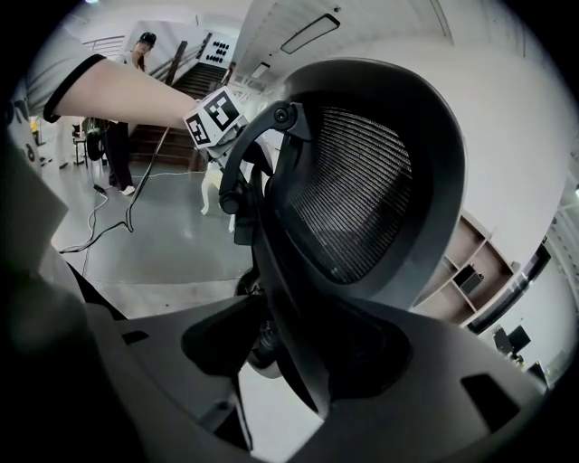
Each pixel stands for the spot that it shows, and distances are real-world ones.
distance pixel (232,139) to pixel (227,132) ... 22 millimeters
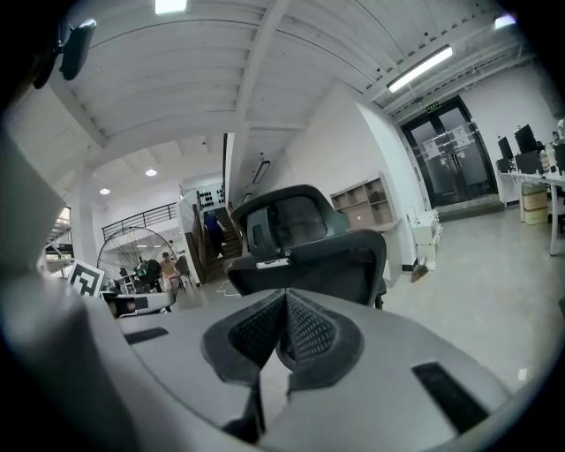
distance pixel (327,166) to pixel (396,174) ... 992 millimeters
